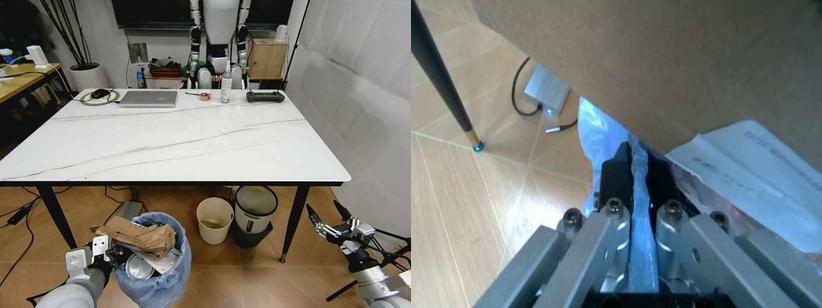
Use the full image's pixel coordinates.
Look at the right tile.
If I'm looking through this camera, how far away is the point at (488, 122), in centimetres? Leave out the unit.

75.0

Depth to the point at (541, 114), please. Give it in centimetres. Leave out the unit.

78.0

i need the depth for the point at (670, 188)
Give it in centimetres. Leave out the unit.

10.7

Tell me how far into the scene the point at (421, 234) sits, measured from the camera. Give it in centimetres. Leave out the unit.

63.3

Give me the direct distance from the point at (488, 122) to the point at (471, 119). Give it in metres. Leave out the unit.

0.062

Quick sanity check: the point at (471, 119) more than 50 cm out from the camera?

Yes.

